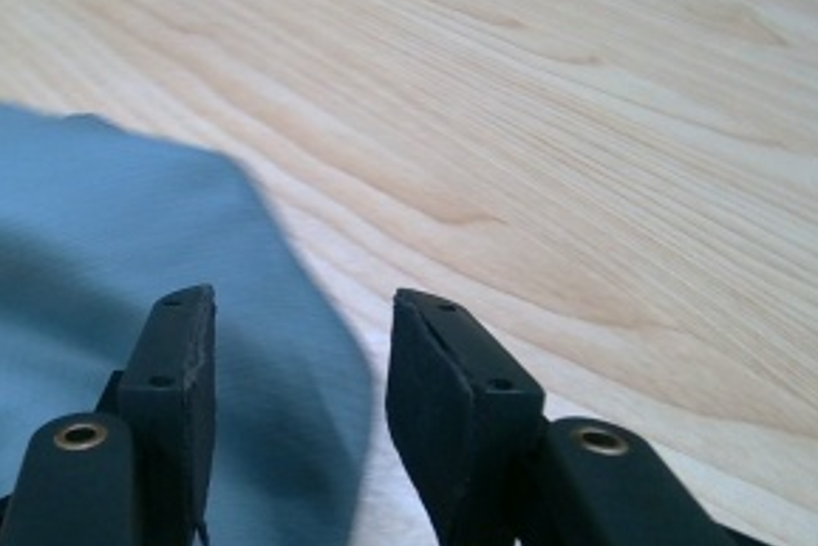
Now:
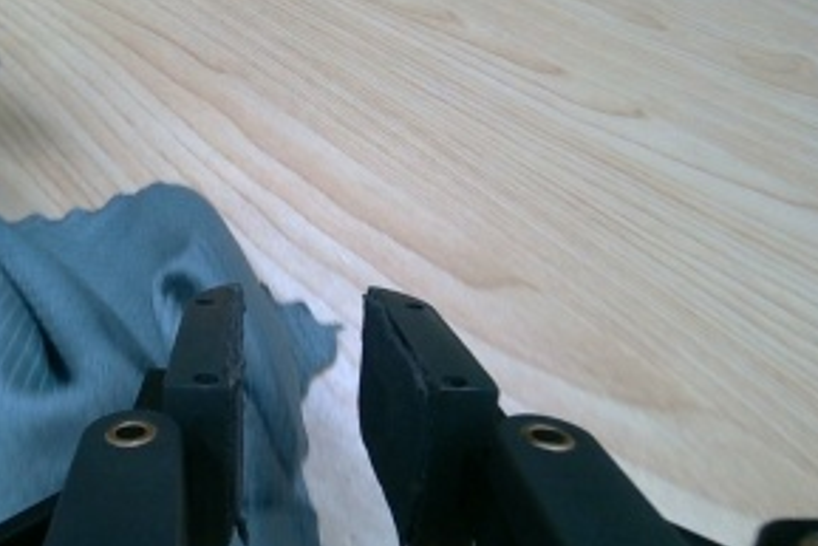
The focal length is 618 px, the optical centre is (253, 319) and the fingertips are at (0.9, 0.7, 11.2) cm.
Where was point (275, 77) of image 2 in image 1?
[243, 36]
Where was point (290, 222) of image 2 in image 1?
[263, 170]
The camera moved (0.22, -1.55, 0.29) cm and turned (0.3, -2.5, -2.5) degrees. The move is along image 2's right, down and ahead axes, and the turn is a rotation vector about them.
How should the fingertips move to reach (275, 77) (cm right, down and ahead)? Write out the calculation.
In image 1: (243, 36)
Lens distortion: small
Corrected for the turn = (243, 36) rotated by (-0.3, 2.5, 2.5) degrees = (282, 40)
Disparity in y = 40 - 77 = -37 px
Pixels from centre = 40 - 319 = -279 px
Depth = (focal length × move down - pixels from centre × move ahead) / disparity = (618 × (-1.55) - (-279) × 0.29) / (-37) = (-957.9 - (-80.91)) / (-37) = -876.99 / (-37) = 23.7 cm
Right of the camera = (x - centre x) × depth / focal length = (275 - 253) × 23.7 / 618 = 0.8 cm
Down from the camera = (y - centre y) × depth / focal length = (77 - 319) × 23.7 / 618 = -9.3 cm
Offset = (right, down, depth) - fingertips = (0.8, -9.3, 23.7) - (0.9, 0.7, 11.2) = (-0.1, -10.0, 12.5) cm
If I closed now, would that point be between the fingertips? no
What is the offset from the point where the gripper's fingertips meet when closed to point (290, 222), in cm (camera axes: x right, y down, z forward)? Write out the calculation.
In image 1: (263, 170)
Lens distortion: small
Corrected for the turn = (263, 170) rotated by (-0.3, 2.5, 2.5) degrees = (296, 174)
Disparity in y = 174 - 222 = -48 px
Pixels from centre = 174 - 319 = -145 px
Depth = (focal length × move down - pixels from centre × move ahead) / disparity = (618 × (-1.55) - (-145) × 0.29) / (-48) = (-957.9 - (-42.05)) / (-48) = -915.85 / (-48) = 19.1 cm
Right of the camera = (x - centre x) × depth / focal length = (290 - 253) × 19.1 / 618 = 1.1 cm
Down from the camera = (y - centre y) × depth / focal length = (222 - 319) × 19.1 / 618 = -3.0 cm
Offset = (right, down, depth) - fingertips = (1.1, -3.0, 19.1) - (0.9, 0.7, 11.2) = (0.2, -3.7, 7.9) cm
If I closed now, would that point be between the fingertips? no
